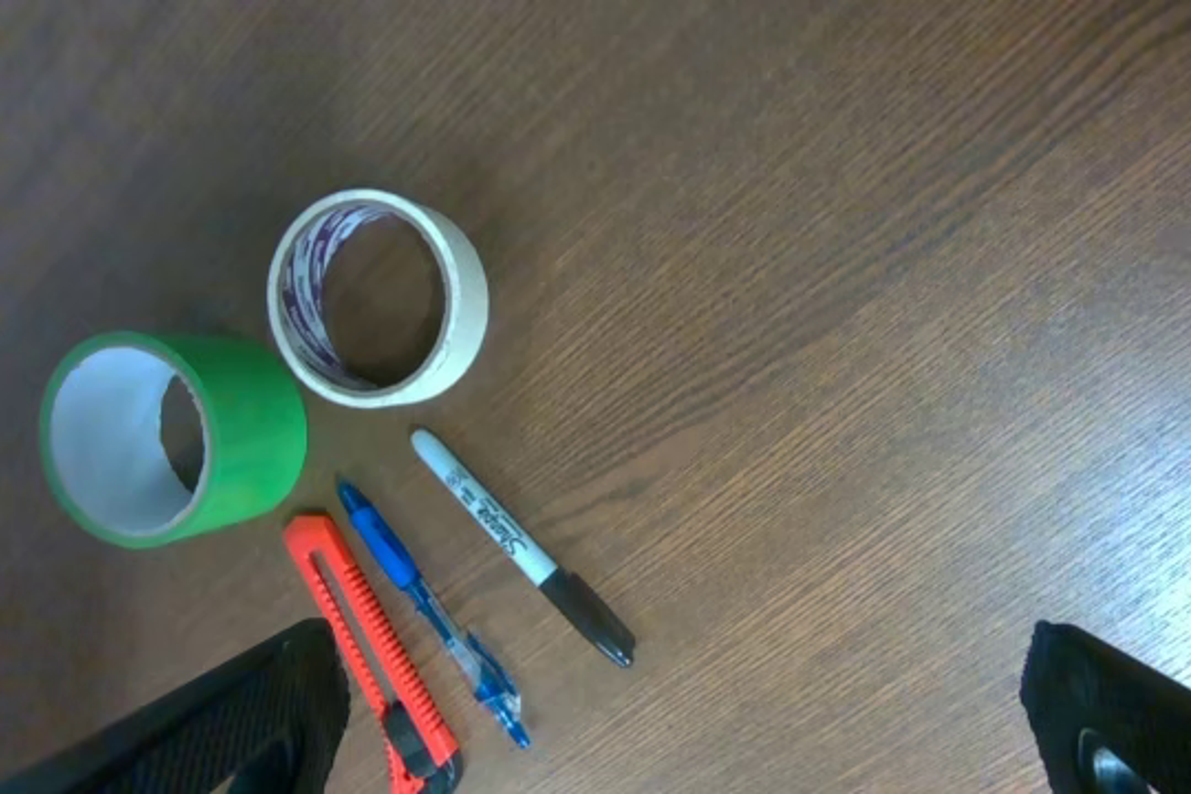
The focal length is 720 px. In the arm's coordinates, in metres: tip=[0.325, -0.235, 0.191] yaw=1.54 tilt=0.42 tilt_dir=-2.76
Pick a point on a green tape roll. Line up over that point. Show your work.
Green tape roll: at (120, 492)
Where the gripper would land: (779, 459)
Offset right in the image ~ -0.289 m
Offset up in the image ~ -0.020 m
Image right, in the arm's axes = (cos(yaw), sin(yaw)) = (cos(1.54), sin(1.54)) = (0.031, 1.000)
Image up, in the arm's axes = (-sin(yaw), cos(yaw)) = (-1.000, 0.031)
Move = offset right * image right + offset up * image up = -0.289 * (0.031, 1.000) + (-0.020) * (-1.000, 0.031) = (0.011, -0.290) m
New position = tip + move = (0.325, -0.235) + (0.011, -0.290) = (0.336, -0.525) m
Distance to move = sqrt(0.011**2 + (-0.290)**2) = 0.290 m
Lined up before the move (within 0.02 m)? 0.290 >= 0.02, so no
